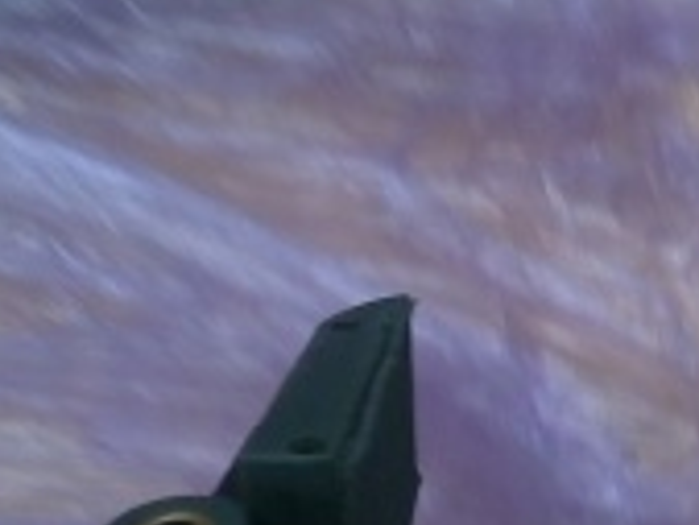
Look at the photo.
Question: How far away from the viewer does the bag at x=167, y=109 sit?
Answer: Roughly 0.199 meters

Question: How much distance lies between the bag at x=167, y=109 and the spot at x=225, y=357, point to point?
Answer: Roughly 0.062 meters

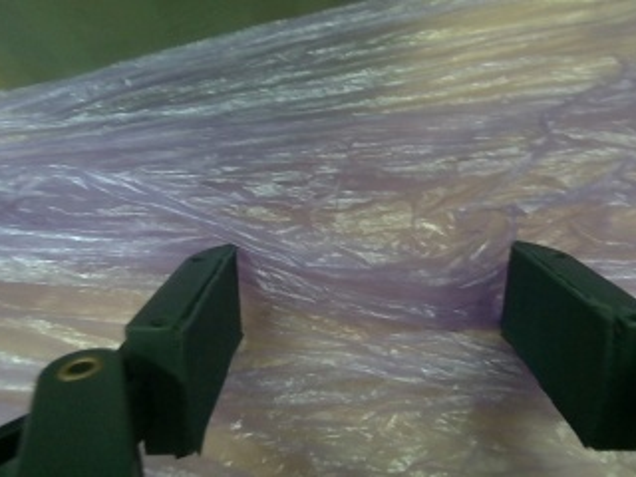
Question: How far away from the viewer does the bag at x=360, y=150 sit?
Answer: Roughly 0.148 meters

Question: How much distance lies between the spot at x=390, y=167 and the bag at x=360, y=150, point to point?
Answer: Roughly 0.013 meters

